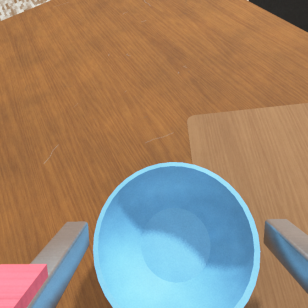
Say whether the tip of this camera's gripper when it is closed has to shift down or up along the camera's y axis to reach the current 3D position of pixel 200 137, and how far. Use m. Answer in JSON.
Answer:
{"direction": "up", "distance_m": 0.062}

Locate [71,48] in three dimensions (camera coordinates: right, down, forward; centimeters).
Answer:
(-11.5, -14.7, 29.6)

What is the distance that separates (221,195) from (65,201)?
5.09 inches

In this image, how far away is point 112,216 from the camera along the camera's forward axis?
0.471ft

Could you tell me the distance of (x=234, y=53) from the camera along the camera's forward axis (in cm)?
24.7

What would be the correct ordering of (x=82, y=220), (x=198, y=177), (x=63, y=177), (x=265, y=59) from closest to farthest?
(x=198, y=177)
(x=82, y=220)
(x=63, y=177)
(x=265, y=59)

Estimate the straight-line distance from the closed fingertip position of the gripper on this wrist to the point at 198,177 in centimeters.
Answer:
4.2

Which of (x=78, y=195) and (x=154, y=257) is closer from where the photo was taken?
(x=154, y=257)

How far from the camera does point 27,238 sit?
0.173m

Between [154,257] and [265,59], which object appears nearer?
[154,257]

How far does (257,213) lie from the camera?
0.159m

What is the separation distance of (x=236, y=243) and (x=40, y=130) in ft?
0.703

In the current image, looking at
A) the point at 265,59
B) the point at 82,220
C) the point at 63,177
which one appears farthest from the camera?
the point at 265,59

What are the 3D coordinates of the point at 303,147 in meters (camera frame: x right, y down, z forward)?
(0.126, -0.005, 0.179)

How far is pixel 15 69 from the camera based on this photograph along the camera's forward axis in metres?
0.289

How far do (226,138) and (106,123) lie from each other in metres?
0.119

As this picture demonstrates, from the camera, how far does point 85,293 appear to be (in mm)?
148

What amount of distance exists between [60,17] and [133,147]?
0.944ft

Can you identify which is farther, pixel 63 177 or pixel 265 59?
pixel 265 59

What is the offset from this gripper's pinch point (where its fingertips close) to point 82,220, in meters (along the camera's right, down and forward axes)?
(-0.071, 0.008, 0.049)

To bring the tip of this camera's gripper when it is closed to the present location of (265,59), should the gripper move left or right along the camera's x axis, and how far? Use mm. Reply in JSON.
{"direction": "right", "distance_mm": 111}

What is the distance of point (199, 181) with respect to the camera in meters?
0.149

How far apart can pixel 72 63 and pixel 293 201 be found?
0.287m

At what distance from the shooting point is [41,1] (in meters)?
1.912

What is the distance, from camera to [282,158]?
0.177 meters

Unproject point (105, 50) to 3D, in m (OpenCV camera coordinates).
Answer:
(-0.066, -0.138, 0.284)

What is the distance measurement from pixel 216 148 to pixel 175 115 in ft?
0.178
